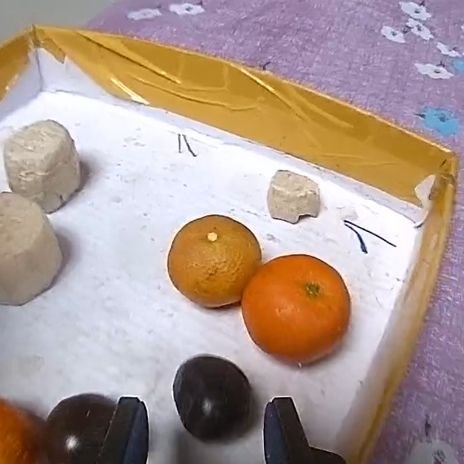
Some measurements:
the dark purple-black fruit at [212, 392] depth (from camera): 13.7 cm
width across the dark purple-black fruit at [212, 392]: 2.2 cm
